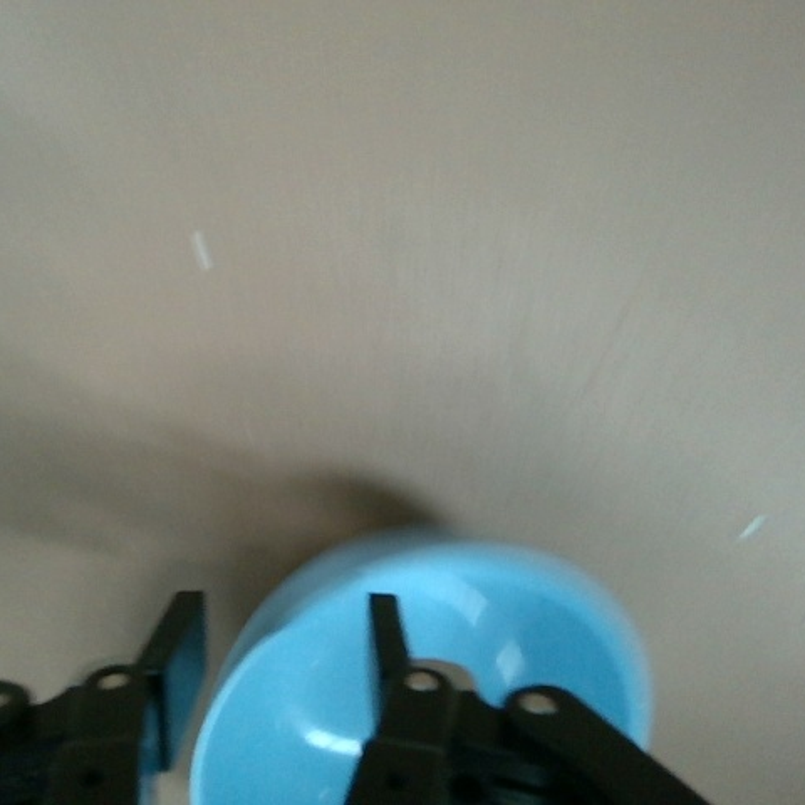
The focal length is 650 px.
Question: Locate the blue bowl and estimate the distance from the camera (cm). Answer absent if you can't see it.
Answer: x=537, y=621, 18.5 cm

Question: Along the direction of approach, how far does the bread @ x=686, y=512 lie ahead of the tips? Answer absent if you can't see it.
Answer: absent

